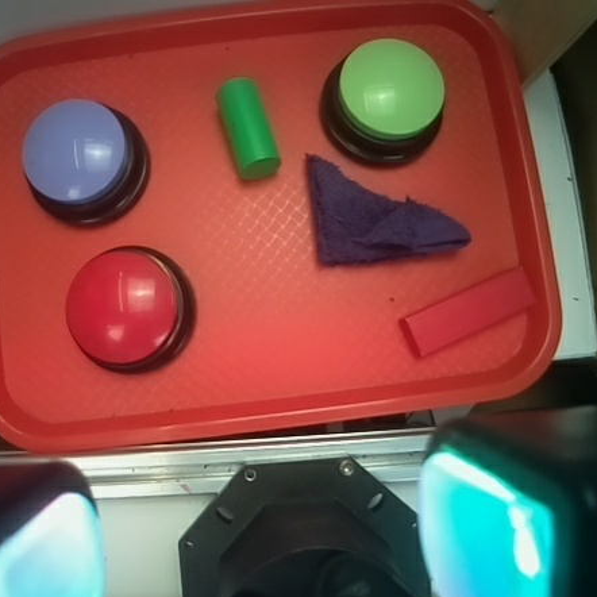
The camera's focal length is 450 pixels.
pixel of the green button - (389, 93)
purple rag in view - YES
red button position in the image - (124, 308)
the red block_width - 3.0 centimetres
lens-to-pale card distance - No pale card in this image
